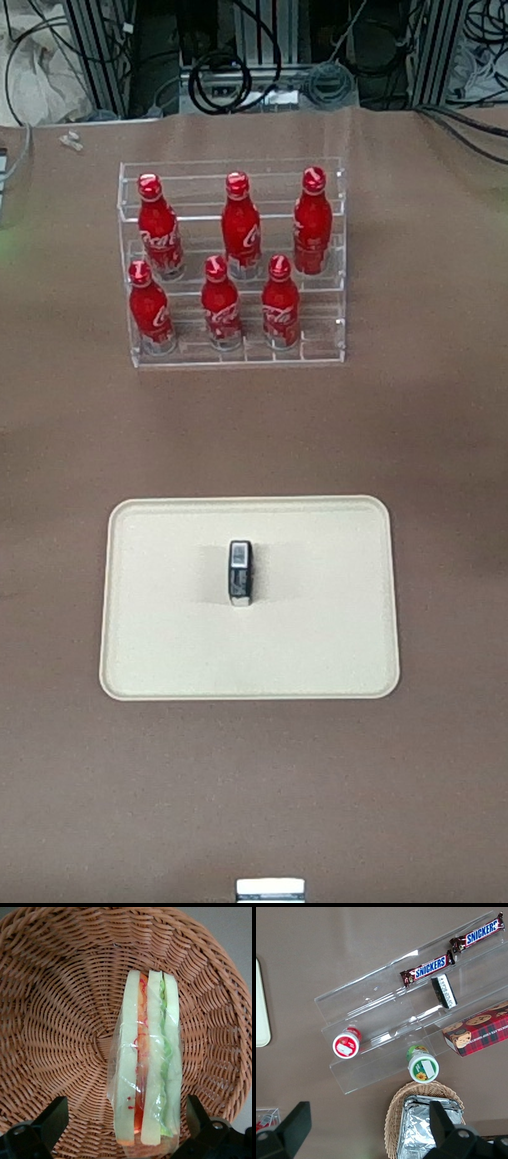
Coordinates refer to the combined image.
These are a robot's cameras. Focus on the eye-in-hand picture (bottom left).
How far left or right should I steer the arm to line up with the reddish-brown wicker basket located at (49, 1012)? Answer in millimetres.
107 millimetres to the left.
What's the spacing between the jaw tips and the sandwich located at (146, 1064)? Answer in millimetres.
37 millimetres.
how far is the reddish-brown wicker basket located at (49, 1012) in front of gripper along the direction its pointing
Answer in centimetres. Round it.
8 centimetres.
